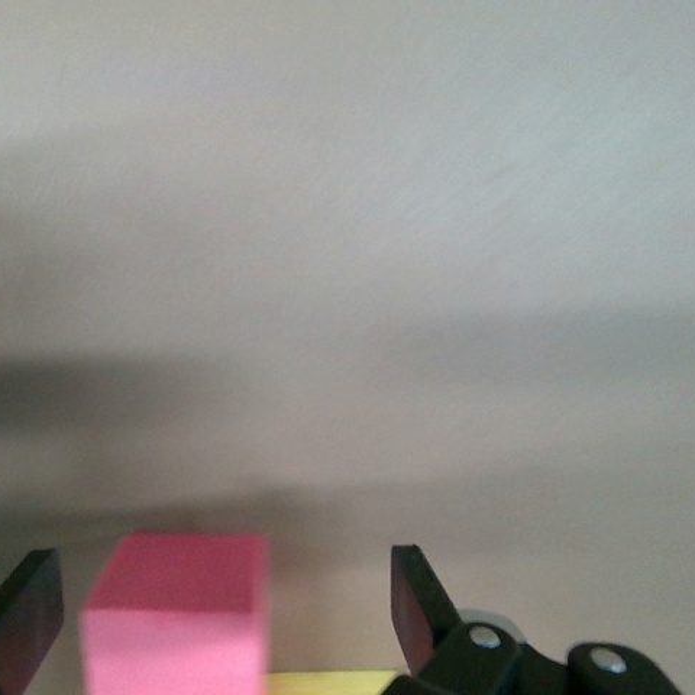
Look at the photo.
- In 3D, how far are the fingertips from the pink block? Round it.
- 5 centimeters
